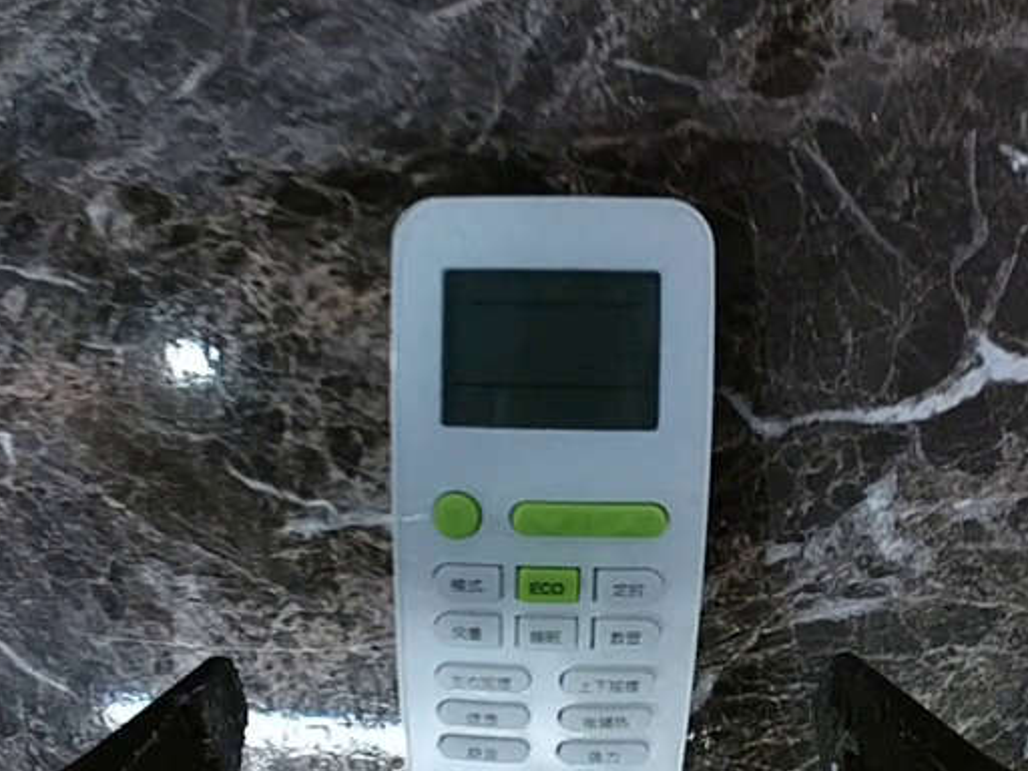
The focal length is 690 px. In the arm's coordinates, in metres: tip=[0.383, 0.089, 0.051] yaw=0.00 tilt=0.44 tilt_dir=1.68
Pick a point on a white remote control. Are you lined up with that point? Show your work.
White remote control: pixel (553, 352)
Where the gripper would land: (536, 641)
Error right in the picture ~ 0.003 m
Error up in the picture ~ 0.052 m
Picture right, in the arm's axes = (cos(yaw), sin(yaw)) = (cos(0.00), sin(0.00)) = (1.000, 0.000)
Picture up, in the arm's axes = (-sin(yaw), cos(yaw)) = (0.000, 1.000)
Move = error right * picture right + error up * picture up = 0.003 * (1.000, 0.000) + 0.052 * (0.000, 1.000) = (0.003, 0.052) m
Goal = tip + move = (0.383, 0.089) + (0.003, 0.052) = (0.386, 0.141) m
Length of the move = sqrt(0.003**2 + 0.052**2) = 0.052 m
Lined up (within 0.02 m)? 0.052 >= 0.02, so no
